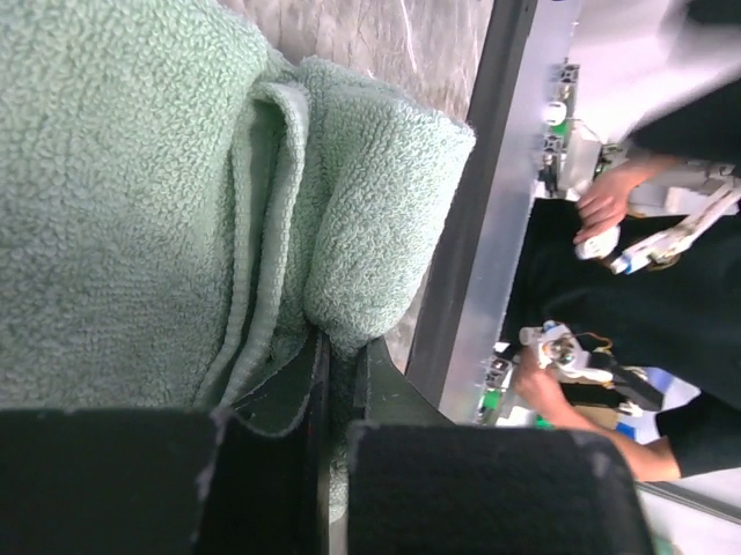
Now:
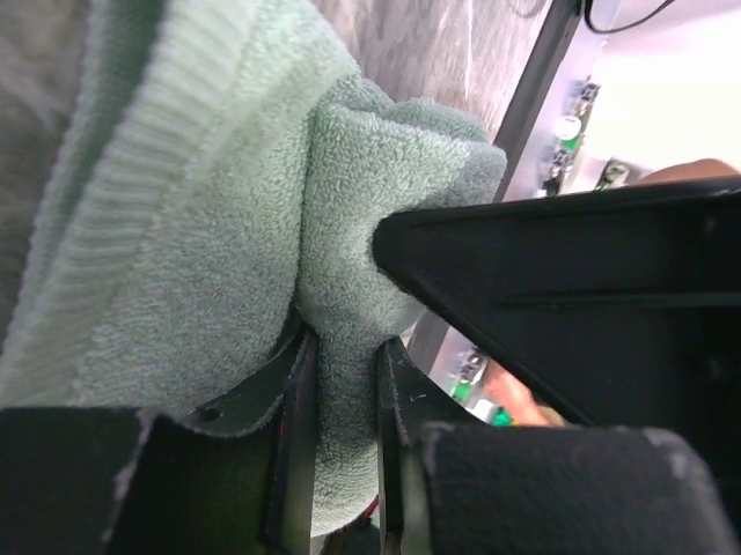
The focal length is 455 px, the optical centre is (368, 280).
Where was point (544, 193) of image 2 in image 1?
[543, 184]
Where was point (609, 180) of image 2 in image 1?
[608, 161]
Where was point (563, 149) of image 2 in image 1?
[552, 135]
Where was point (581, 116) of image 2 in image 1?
[566, 99]
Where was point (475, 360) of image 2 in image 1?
[499, 365]
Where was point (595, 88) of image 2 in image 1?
[574, 69]
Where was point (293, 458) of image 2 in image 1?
on the gripper
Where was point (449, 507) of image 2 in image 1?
on the gripper
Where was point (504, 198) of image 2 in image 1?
[492, 187]
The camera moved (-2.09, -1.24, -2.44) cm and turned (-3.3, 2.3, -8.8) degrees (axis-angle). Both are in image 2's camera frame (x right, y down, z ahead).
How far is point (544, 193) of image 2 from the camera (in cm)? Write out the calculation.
Match in image 1: (543, 184)
Lens distortion: small
Corrected for the turn = (543, 184) rotated by (3.3, -2.3, 8.8) degrees = (539, 185)
Parallax in y = 185 - 193 = -8 px, too small to triangulate
Estimated depth ≈ 92.2 cm
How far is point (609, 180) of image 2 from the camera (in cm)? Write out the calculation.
Match in image 1: (608, 161)
Lens distortion: small
Corrected for the turn = (608, 161) rotated by (3.3, -2.3, 8.8) degrees = (606, 172)
Parallax in y = 172 - 180 = -8 px, too small to triangulate
Estimated depth ≈ 103.1 cm
